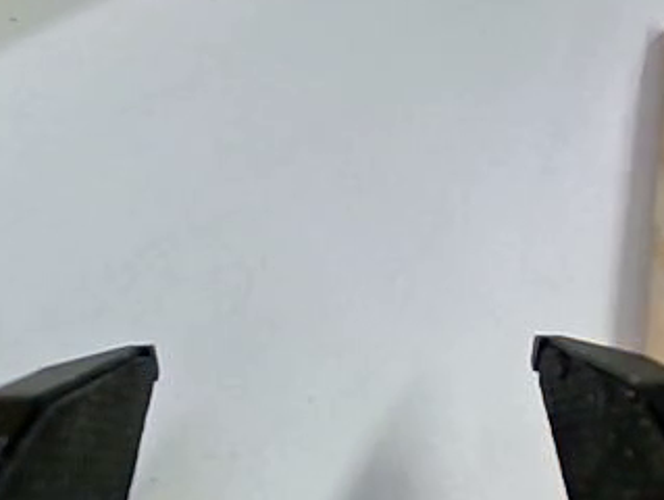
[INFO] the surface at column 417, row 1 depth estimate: 0.210 m
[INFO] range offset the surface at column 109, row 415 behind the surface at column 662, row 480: 0.023 m
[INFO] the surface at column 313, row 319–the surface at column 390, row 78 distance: 0.083 m
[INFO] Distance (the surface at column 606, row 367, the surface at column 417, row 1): 0.164 m
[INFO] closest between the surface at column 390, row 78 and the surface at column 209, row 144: The surface at column 209, row 144
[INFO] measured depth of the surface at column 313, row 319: 0.140 m
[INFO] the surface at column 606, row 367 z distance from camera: 0.076 m
